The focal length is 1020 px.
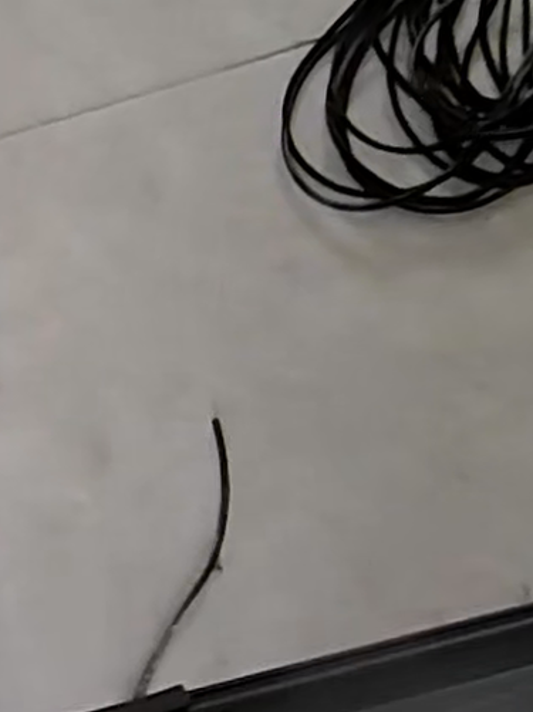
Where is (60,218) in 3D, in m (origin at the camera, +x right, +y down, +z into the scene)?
(-0.244, -0.163, 1.199)

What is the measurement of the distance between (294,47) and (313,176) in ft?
0.598

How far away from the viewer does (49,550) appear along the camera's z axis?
107.9 centimetres

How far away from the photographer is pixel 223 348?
113.2cm

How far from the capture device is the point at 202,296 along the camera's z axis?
45.83 inches

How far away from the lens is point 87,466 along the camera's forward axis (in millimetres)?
1102

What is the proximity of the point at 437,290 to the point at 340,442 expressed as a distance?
20.4cm

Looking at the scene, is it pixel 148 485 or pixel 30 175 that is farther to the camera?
pixel 30 175

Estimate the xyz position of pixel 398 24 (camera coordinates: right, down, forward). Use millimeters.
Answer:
(161, -408, 1280)

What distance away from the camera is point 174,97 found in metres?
1.267

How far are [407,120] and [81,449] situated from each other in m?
0.540

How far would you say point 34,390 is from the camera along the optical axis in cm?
111.8

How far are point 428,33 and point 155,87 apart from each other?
33.9 centimetres

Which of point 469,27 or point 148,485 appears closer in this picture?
point 148,485

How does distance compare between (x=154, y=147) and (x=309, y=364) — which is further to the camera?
(x=154, y=147)

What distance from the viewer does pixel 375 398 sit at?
43.93 inches

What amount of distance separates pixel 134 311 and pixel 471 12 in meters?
0.561

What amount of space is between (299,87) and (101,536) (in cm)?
58.8

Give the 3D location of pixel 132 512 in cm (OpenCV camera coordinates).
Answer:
(-14.5, 16.8, 109.5)

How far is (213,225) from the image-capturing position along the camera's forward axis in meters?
1.203

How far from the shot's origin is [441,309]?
3.763ft
